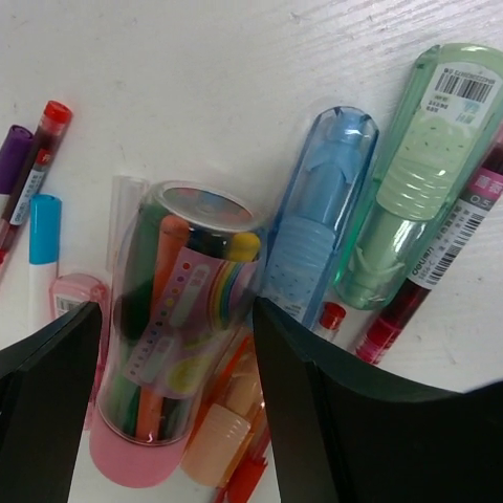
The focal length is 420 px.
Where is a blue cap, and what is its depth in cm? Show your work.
Position in the image: (45, 206)
Edge pixels: (44, 263), (46, 195)
Size in pixels = √((46 − 44)² + (263 − 195)²) = 68 px
Physical size ≈ 3.1 cm
Depth = focal length × physical size / size in pixels = 420 × 3.1 / 68 = 19.1 cm
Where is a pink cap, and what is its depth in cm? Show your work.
Position in the image: (133, 465)
Edge pixels: (89, 440), (176, 466)
Size in pixels = √((176 − 89)² + (466 − 440)²) = 91 px
Physical size ≈ 3.8 cm
Depth = focal length × physical size / size in pixels = 420 × 3.8 / 91 = 17.5 cm
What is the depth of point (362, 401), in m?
0.059
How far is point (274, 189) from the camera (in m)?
0.150
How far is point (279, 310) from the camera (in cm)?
12.7
